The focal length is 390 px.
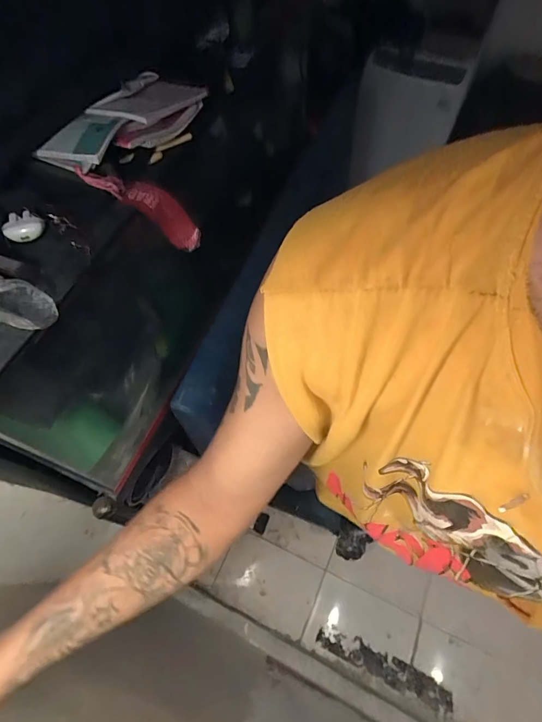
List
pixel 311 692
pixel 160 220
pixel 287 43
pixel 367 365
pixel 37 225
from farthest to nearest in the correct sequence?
pixel 311 692 > pixel 287 43 > pixel 160 220 > pixel 37 225 > pixel 367 365

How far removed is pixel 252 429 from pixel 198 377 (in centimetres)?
53.5

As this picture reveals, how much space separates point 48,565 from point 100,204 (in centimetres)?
92.8

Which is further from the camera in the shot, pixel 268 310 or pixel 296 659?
pixel 296 659

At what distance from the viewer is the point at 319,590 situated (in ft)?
5.36

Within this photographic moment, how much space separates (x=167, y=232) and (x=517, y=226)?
1.866 feet

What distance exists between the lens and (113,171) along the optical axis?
24.67 inches

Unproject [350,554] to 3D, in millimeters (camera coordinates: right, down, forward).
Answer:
(268, 655, 1307)

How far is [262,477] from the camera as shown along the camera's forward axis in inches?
13.11

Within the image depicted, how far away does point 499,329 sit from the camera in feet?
0.58

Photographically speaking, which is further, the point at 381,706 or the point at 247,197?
the point at 381,706

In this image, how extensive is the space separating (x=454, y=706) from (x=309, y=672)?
0.59m

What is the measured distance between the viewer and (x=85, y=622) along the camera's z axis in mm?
332

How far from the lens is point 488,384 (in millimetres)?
188

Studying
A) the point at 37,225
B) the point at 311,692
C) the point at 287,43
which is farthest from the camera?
the point at 311,692

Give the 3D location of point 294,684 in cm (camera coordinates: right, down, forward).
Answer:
(8.0, 111.4, 132.9)

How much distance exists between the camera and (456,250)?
17.9cm

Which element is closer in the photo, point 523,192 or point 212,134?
point 523,192

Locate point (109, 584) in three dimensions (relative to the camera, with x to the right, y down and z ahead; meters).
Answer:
(-0.143, 0.199, 0.343)

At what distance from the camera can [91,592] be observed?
1.114 ft

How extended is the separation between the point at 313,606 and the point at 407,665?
406 millimetres

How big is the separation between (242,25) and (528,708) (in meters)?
2.39

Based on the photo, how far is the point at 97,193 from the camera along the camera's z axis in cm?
54.3
